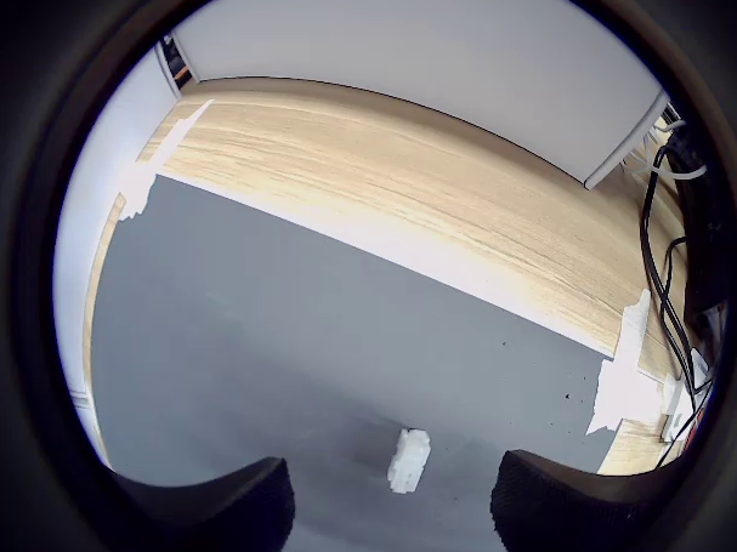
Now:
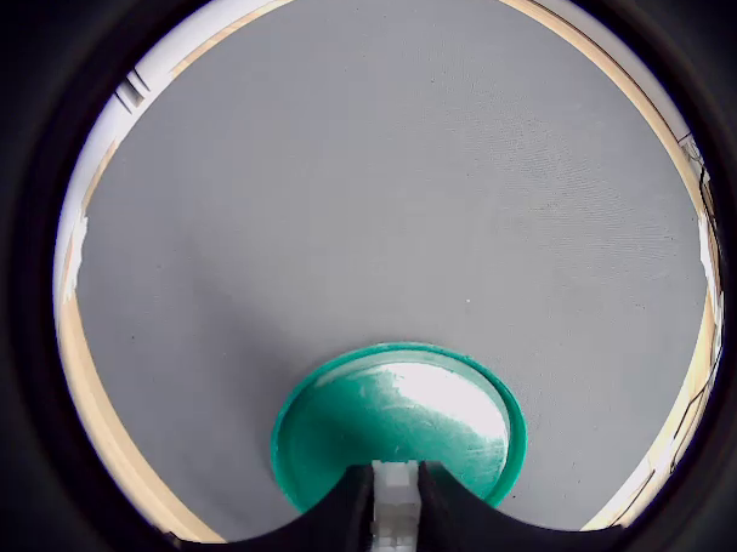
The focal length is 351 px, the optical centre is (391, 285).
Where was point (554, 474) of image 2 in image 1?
out of view
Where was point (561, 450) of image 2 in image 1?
out of view
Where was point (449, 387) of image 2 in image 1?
out of view
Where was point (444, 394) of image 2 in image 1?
out of view
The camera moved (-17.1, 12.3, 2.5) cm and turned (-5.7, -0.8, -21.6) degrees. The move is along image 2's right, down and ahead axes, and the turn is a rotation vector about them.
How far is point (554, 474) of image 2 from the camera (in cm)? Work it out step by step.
In image 1: out of view, so can't triangulate
Depth by eye ≈ 10.0 cm
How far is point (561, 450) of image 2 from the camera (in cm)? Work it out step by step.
In image 1: out of view, so can't triangulate
Depth by eye ≈ 10.2 cm
